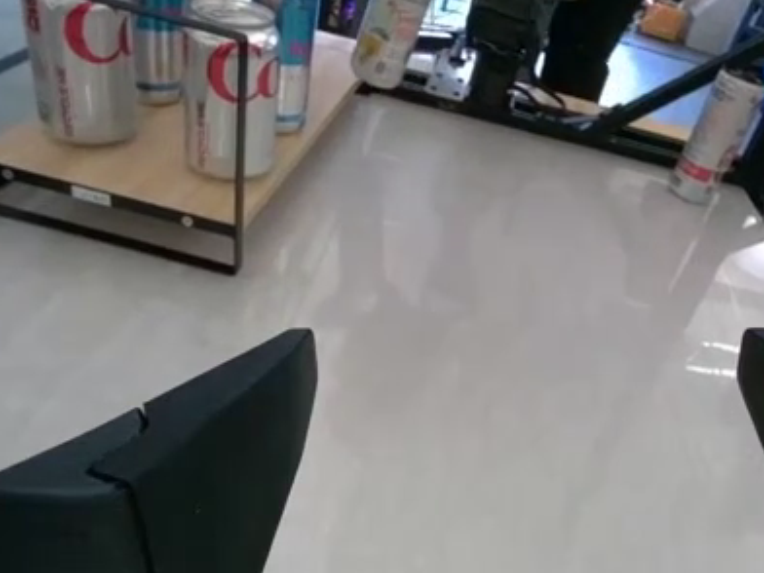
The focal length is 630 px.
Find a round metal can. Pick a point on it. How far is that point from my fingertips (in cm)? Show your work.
Where the fingertips would meet: pixel (530, 358), depth ≈ 11.0 cm
Round metal can: pixel (213, 53), depth ≈ 42.2 cm
Forward = object depth - fingertip depth = 42.2 - 11.0 = 31.2 cm
Right of the fingertips ≈ -18.4 cm
Down from the fingertips ≈ -15.0 cm
Straight-line distance = √(forward² + right² + down²) = √(31.2² + (-18.4)² + (-15.0)²) = 39.2 cm
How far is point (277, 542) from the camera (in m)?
0.319
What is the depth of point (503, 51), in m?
0.778
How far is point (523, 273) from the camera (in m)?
0.581
